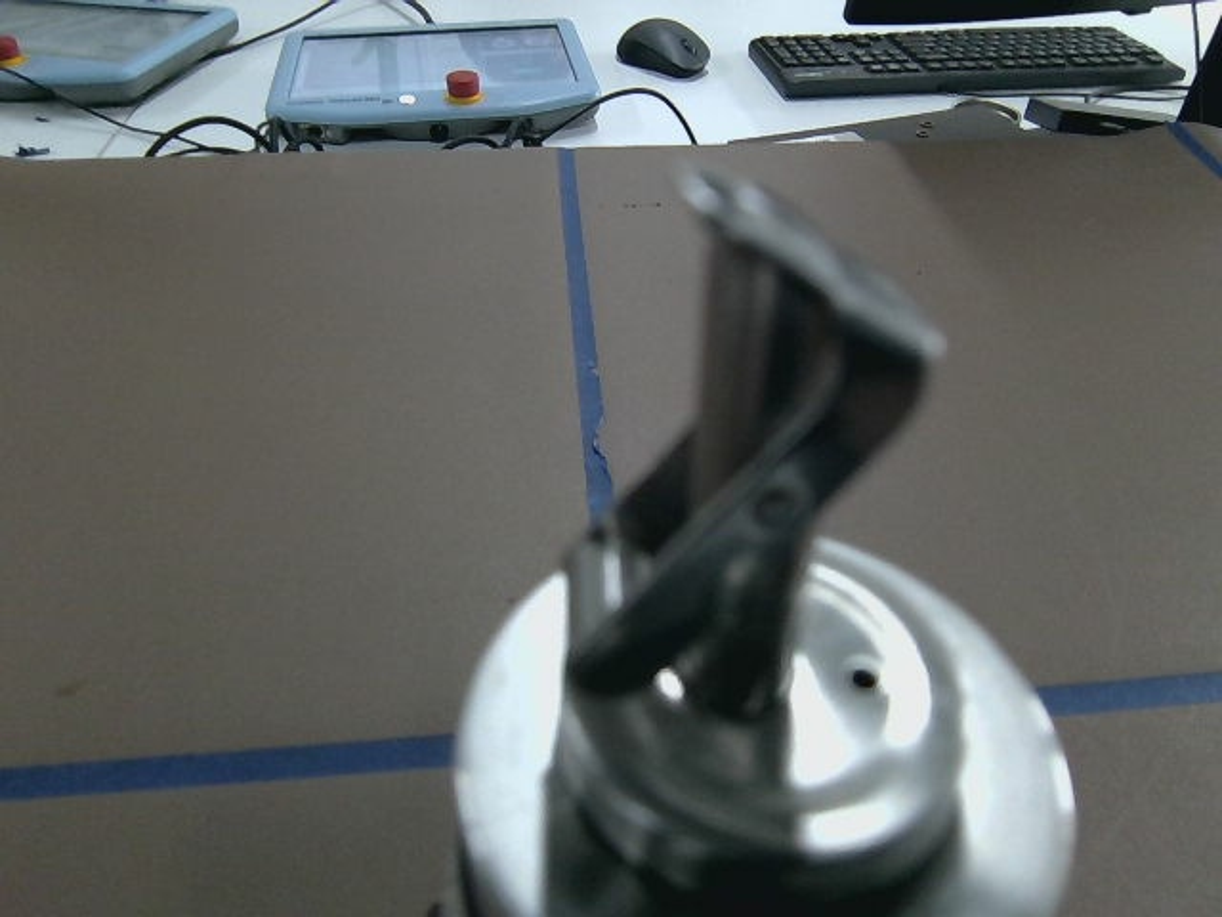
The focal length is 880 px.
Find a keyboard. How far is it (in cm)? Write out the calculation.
Position in the image: (955, 58)
Endpoints: (761, 68), (1162, 54)
Apparent span = sqrt((1162 - 761)^2 + (68 - 54)^2) = 401 px
Real span: about 44.2 cm
Depth = focal length * real span / apparent span = 880 * 44.2 / 401 = 97.0 cm
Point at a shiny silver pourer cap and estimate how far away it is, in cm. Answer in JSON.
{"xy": [764, 763], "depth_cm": 13.8}
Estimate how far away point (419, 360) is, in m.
0.388
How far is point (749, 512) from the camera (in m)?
0.127
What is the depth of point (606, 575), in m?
0.147
